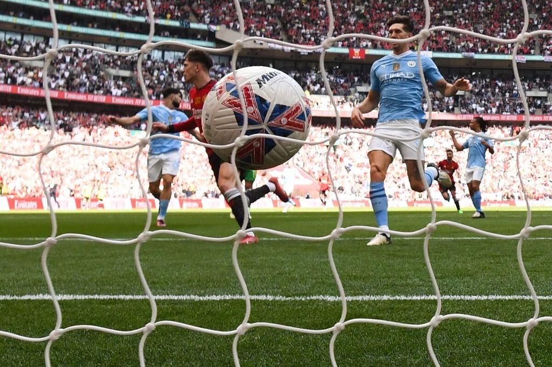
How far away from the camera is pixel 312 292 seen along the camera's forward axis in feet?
8.62

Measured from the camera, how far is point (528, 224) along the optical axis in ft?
6.34

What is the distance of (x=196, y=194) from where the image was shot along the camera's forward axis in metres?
19.3

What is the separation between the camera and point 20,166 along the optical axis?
18.8m

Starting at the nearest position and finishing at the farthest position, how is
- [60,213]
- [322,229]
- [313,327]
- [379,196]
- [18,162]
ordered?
[313,327] < [379,196] < [322,229] < [60,213] < [18,162]

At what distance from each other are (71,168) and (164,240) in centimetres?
1471

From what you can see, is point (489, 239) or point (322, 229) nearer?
point (489, 239)

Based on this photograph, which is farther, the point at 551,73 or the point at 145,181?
the point at 551,73

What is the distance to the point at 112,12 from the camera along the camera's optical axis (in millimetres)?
26734

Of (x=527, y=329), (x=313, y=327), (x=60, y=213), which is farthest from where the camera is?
(x=60, y=213)

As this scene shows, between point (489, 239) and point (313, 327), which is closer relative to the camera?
point (313, 327)

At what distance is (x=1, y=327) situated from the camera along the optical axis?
2049 millimetres

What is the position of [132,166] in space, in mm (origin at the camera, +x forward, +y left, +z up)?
(20094, 4990, 590)

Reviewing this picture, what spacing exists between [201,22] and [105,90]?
6.47 meters

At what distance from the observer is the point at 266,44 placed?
2689cm

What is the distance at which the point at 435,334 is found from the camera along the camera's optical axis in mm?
1914

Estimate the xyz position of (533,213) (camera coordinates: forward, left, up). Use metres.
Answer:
(12.79, -5.69, -0.66)

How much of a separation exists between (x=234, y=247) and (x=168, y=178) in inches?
214

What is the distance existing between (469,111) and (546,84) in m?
4.88

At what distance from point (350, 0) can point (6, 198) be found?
19.5 m

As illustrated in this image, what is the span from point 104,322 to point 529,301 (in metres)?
1.68

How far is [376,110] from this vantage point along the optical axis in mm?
24297

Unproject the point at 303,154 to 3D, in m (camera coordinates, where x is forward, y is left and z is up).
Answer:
(21.83, -1.03, 1.11)
